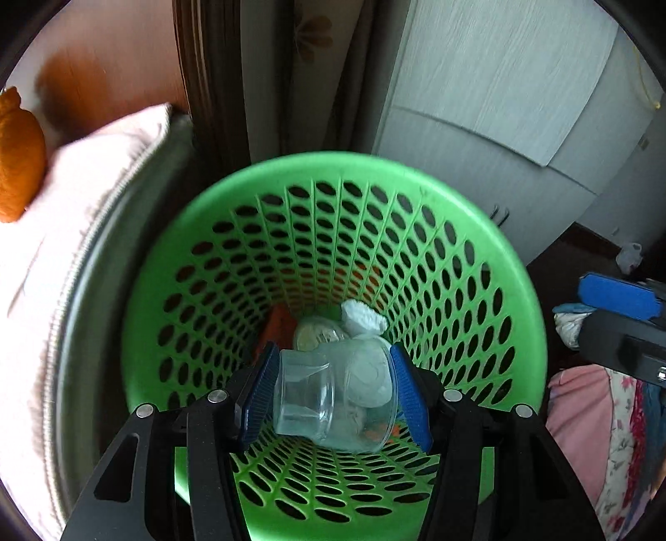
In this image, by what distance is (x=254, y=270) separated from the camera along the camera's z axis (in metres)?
0.245

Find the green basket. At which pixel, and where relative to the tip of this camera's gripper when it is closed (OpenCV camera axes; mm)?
(491, 266), offset (123, -47, 40)

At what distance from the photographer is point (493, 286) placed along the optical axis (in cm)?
17.1

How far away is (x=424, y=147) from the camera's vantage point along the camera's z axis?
0.403 m

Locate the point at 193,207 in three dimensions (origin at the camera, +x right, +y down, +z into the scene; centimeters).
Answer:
(-9.8, -5.3, 15.6)

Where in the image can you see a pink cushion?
(83, 175)

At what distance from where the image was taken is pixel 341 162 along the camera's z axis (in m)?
0.191

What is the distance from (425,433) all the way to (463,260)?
6.51 inches

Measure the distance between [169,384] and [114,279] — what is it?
0.072 m

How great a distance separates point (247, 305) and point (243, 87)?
24.1 centimetres

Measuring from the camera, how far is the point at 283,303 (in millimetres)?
320

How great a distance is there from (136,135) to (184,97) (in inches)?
1.95

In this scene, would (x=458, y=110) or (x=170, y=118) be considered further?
(x=458, y=110)

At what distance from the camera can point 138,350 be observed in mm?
112

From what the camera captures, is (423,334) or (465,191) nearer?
(423,334)

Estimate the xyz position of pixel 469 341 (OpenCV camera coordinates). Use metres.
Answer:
(0.119, 0.050, 0.197)

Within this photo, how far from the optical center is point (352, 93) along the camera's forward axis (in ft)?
1.503

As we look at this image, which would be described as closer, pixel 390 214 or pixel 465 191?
pixel 390 214

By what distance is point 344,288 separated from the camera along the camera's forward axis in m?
0.333
